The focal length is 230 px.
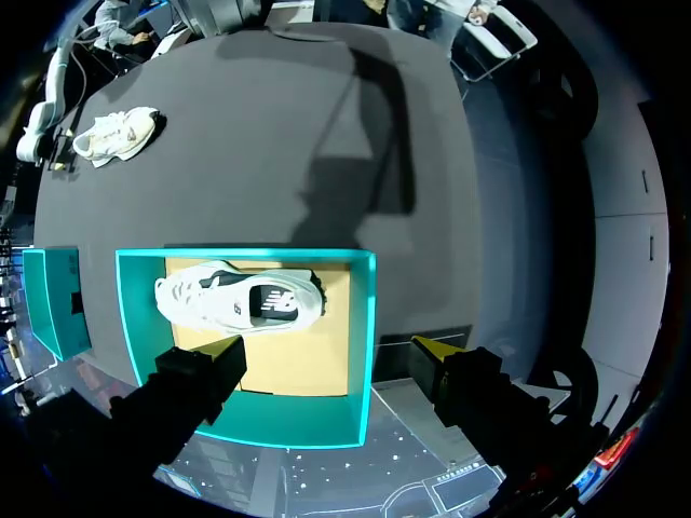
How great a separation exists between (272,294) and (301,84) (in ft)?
1.358

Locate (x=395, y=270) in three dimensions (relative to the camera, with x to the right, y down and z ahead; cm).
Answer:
(10.3, 2.1, 39.9)

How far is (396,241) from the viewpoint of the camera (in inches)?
15.64

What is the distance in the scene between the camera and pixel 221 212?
1.202ft

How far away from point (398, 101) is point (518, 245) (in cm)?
144.0

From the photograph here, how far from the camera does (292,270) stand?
1.227ft

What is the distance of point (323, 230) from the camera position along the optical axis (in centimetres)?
38.5

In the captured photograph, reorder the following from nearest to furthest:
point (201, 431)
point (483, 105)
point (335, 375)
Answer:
point (201, 431), point (335, 375), point (483, 105)

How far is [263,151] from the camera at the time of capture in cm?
36.9

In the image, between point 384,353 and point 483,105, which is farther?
point 483,105

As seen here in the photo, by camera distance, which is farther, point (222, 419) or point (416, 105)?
point (416, 105)

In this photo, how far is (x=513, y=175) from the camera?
4.016 ft

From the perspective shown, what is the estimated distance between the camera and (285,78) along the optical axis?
36.3cm

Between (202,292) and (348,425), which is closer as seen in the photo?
(202,292)

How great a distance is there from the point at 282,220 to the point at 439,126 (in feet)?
1.262

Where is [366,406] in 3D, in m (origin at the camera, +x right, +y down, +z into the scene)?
(0.039, 0.202, 0.263)

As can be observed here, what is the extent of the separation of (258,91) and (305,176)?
0.759 ft

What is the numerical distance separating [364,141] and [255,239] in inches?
10.44

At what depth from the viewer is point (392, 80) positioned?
384 millimetres

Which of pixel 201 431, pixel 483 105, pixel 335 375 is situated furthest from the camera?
pixel 483 105

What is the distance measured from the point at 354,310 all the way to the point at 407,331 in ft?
0.456

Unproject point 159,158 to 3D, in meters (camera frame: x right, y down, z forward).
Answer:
(-0.386, -0.217, 0.345)

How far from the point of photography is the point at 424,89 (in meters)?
0.392
